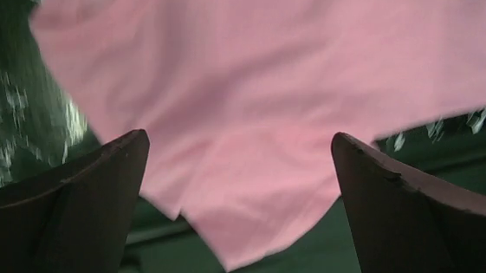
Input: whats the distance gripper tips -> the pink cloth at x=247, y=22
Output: 14.6 cm.
